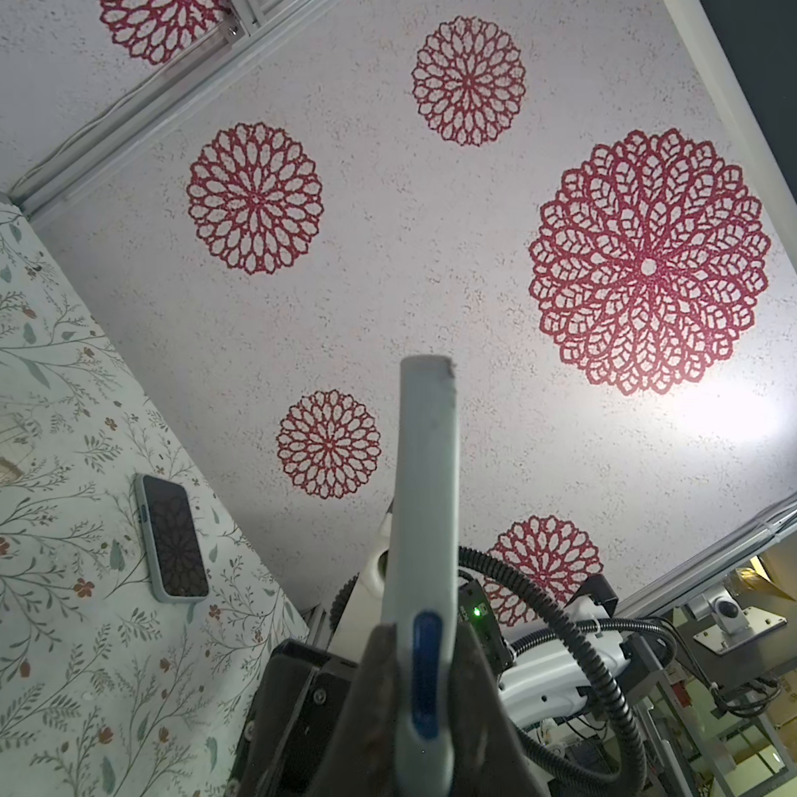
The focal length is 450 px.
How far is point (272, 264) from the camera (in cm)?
68.7
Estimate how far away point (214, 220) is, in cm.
67.4
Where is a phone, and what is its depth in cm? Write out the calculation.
Pixel: (178, 574)
Edge pixels: (160, 478), (182, 602)
Size in the image = sqrt((182 - 160)**2 + (602 - 478)**2) = 126 px
Actual size ~ 14.2 cm
Distance = focal length * actual size / size in the image = 450 * 14.2 / 126 = 50.7 cm
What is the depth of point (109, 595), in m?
0.416
